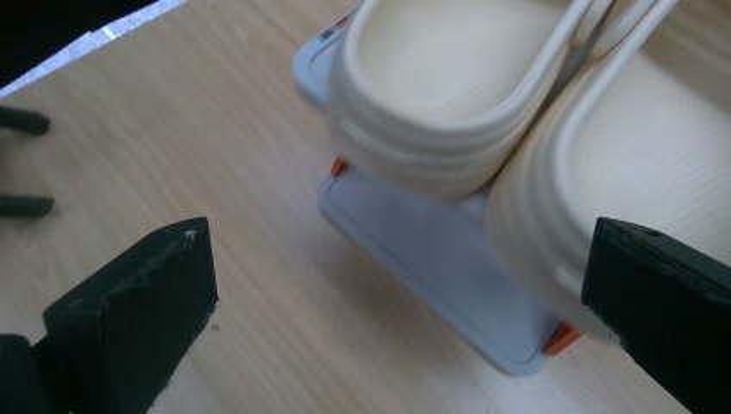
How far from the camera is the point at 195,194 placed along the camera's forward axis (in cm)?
35.9

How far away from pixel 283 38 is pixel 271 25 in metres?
0.028

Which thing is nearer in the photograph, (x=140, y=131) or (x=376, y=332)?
(x=376, y=332)

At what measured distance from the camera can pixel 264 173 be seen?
0.369 metres

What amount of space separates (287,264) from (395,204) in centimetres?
11.3

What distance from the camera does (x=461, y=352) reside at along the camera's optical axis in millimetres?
306

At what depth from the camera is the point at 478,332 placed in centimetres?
30.4

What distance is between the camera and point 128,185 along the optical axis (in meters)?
0.362

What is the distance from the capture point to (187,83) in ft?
1.351

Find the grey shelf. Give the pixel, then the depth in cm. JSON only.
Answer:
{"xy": [431, 259], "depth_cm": 32.9}

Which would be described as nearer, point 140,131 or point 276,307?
point 276,307

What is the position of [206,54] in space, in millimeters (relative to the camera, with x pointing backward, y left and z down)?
(-428, 182, -175)

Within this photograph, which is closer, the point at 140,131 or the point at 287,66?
the point at 140,131

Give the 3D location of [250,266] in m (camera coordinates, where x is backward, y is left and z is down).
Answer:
(-0.332, 0.101, 0.053)

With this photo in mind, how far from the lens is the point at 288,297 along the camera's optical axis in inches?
12.65

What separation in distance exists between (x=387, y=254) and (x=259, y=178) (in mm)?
145

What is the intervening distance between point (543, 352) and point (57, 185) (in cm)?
46.6

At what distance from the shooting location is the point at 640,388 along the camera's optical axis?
0.296m
